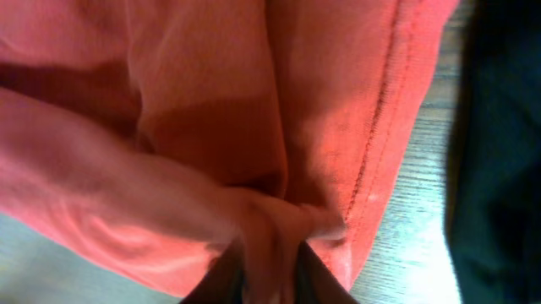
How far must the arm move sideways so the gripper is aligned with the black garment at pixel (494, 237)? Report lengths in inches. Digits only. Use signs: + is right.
3.3
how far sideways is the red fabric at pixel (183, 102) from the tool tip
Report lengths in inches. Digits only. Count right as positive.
-1.4
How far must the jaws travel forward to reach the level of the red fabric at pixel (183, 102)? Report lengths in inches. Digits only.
1.7
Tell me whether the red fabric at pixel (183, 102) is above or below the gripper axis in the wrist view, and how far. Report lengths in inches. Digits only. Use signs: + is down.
-1.6
